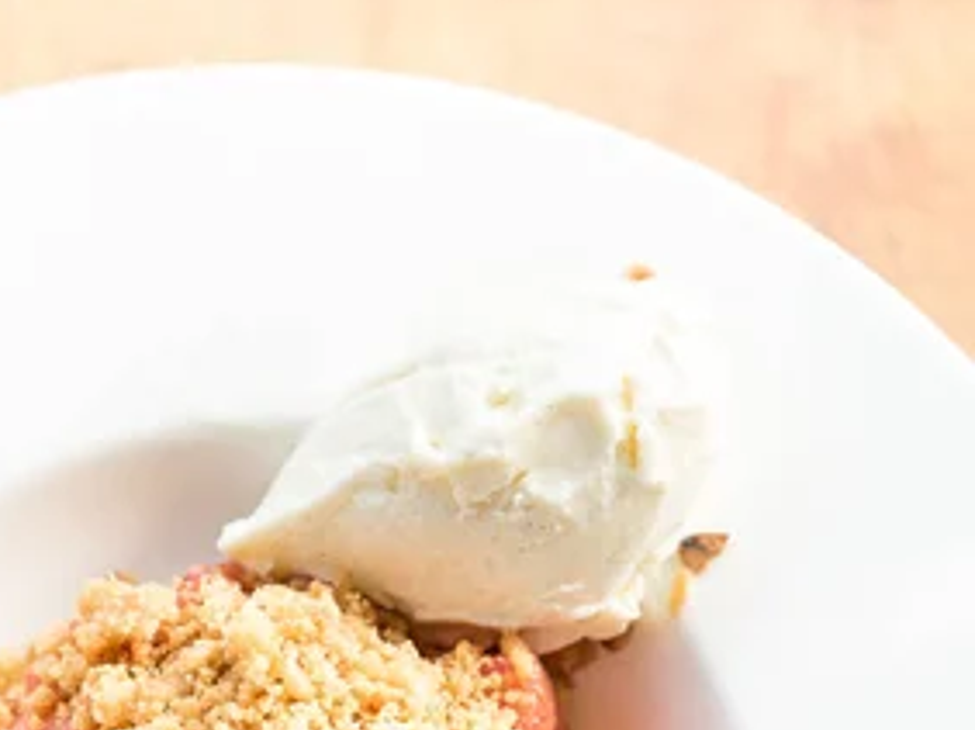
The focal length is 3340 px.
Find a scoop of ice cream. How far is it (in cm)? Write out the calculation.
Position in the image: (509, 472)
Endpoints: (250, 565), (713, 396)
Apparent size = √((713 − 250)² + (565 − 396)²) = 493 px
Real size ≈ 7.7 cm
Depth = focal length × real size / apparent size = 3340 × 7.7 / 493 = 52.2 cm
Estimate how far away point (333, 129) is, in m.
0.564
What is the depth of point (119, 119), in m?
0.564
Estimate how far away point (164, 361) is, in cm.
55.0
